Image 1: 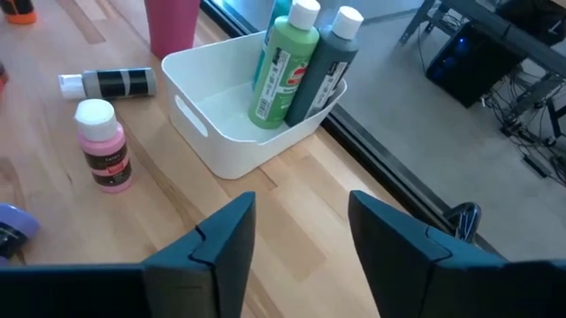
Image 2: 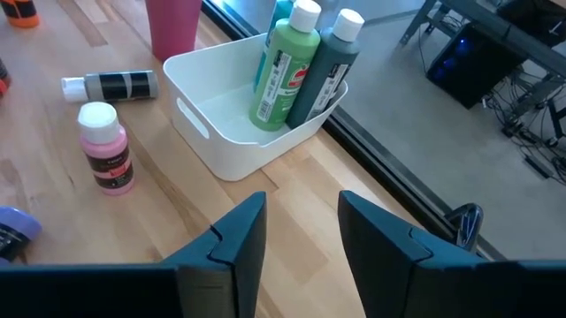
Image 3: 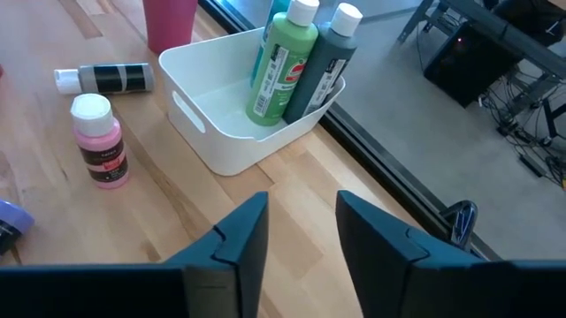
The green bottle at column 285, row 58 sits 30.4cm from the camera.
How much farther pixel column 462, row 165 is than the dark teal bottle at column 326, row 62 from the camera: 155.1cm.
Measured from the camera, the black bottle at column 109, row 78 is 32.5cm away.
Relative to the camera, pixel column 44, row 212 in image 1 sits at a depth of 25.5cm.
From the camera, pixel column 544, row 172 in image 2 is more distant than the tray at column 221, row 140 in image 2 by 176.4cm.
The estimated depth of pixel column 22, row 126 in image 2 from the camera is 29.9cm.
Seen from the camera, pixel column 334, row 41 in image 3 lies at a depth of 30.2cm.
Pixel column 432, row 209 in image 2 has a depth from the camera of 37.4cm.
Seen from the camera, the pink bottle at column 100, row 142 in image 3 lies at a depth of 22.8cm.
